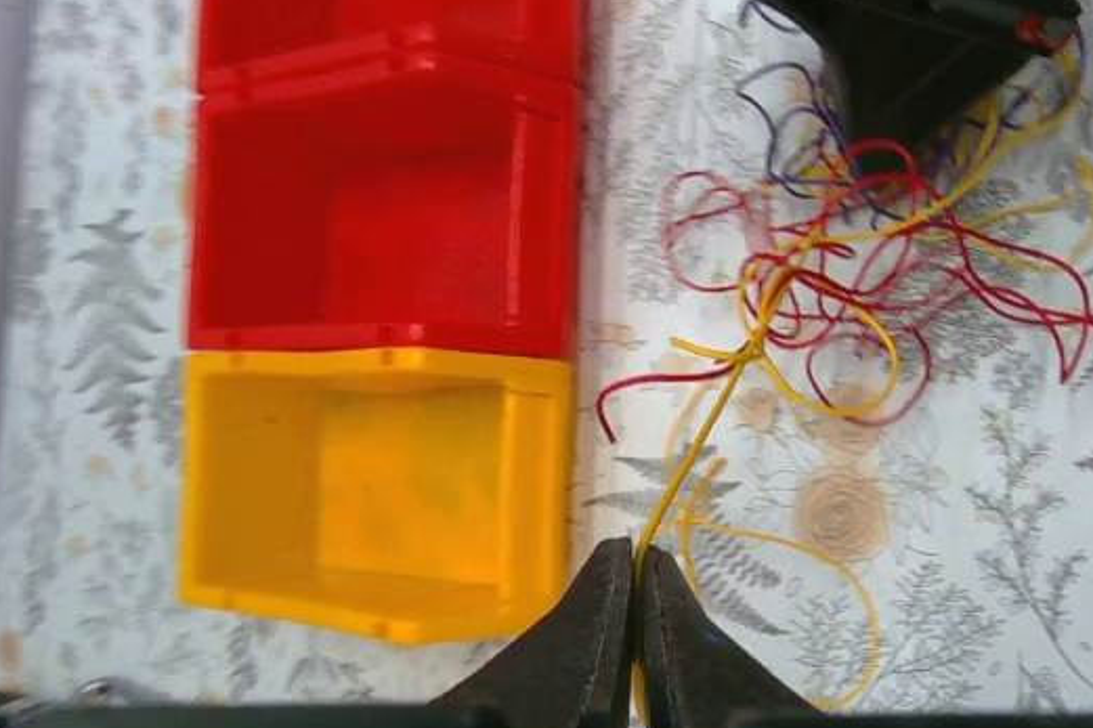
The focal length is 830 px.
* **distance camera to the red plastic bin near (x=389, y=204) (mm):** 433
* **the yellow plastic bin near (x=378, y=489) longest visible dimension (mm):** 183
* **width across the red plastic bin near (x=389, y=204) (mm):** 118
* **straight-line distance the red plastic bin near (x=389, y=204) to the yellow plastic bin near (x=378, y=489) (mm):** 151
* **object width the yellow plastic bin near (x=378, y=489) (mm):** 118
